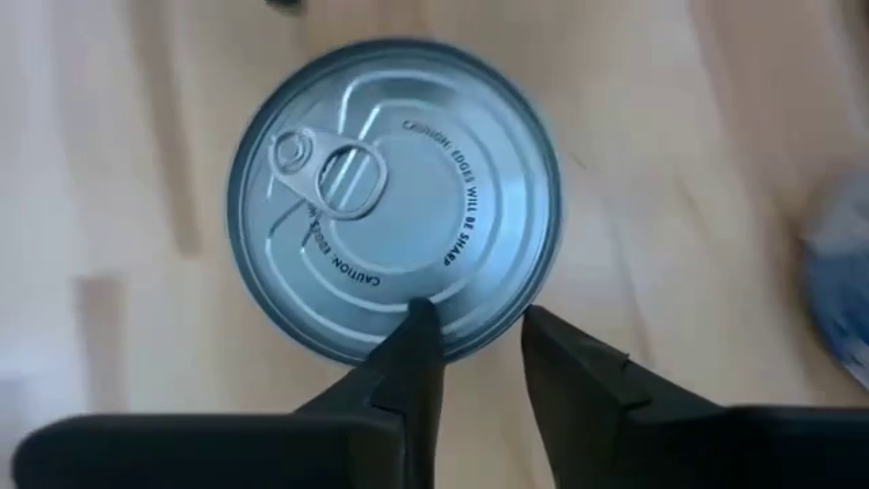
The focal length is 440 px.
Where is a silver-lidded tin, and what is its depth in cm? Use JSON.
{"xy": [394, 209], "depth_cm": 11.8}
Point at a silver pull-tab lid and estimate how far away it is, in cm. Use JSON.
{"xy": [306, 147], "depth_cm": 11.7}
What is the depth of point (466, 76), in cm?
11.8
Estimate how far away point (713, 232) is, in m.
0.134
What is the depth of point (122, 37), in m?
0.151
